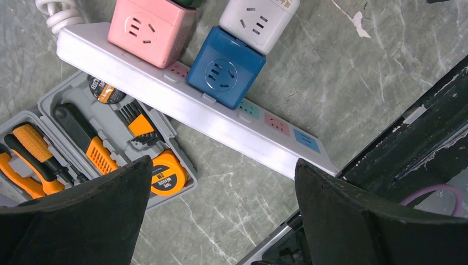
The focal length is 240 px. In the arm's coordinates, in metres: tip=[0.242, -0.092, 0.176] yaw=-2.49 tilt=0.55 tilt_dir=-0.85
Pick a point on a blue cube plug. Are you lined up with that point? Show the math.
Blue cube plug: pixel (228, 64)
Going straight down, the gripper lands at: (231, 121)
Offset right in the picture ≈ -0.005 m
Offset up in the picture ≈ 0.053 m
Picture right, in the arm's axes = (cos(yaw), sin(yaw)) = (cos(-2.49), sin(-2.49)) = (-0.795, -0.606)
Picture up, in the arm's axes = (-sin(yaw), cos(yaw)) = (0.606, -0.795)
Move = offset right × picture right + offset up × picture up = -0.005 × (-0.795, -0.606) + 0.053 × (0.606, -0.795) = (0.036, -0.039) m
Target = tip + move = (0.242, -0.092) + (0.036, -0.039) = (0.278, -0.131) m
Length of the move = √(0.036² + (-0.039)²) = 0.053 m
Lined up (within 0.02 m)? 0.053 ≥ 0.02, so no
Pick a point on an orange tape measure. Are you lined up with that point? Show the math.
Orange tape measure: pixel (169, 172)
Going straight down, the gripper lands at: (231, 121)
Offset right in the picture ≈ -0.087 m
Offset up in the picture ≈ -0.089 m
Picture right, in the arm's axes = (cos(yaw), sin(yaw)) = (cos(-2.49), sin(-2.49)) = (-0.795, -0.606)
Picture up, in the arm's axes = (-sin(yaw), cos(yaw)) = (0.606, -0.795)
Move = offset right × picture right + offset up × picture up = -0.087 × (-0.795, -0.606) + (-0.089) × (0.606, -0.795) = (0.015, 0.123) m
Target = tip + move = (0.242, -0.092) + (0.015, 0.123) = (0.257, 0.031) m
Length of the move = √(0.015² + 0.123²) = 0.124 m
Lined up (within 0.02 m)? 0.124 ≥ 0.02, so no
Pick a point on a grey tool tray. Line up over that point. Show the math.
Grey tool tray: pixel (72, 92)
Going straight down, the gripper lands at: (231, 121)
Offset right in the picture ≈ -0.212 m
Offset up in the picture ≈ 0.014 m
Picture right, in the arm's axes = (cos(yaw), sin(yaw)) = (cos(-2.49), sin(-2.49)) = (-0.795, -0.606)
Picture up, in the arm's axes = (-sin(yaw), cos(yaw)) = (0.606, -0.795)
Move = offset right × picture right + offset up × picture up = -0.212 × (-0.795, -0.606) + 0.014 × (0.606, -0.795) = (0.177, 0.117) m
Target = tip + move = (0.242, -0.092) + (0.177, 0.117) = (0.419, 0.025) m
Length of the move = √(0.177² + 0.117²) = 0.212 m
Lined up before moving (within 0.02 m)? 0.212 ≥ 0.02, so no
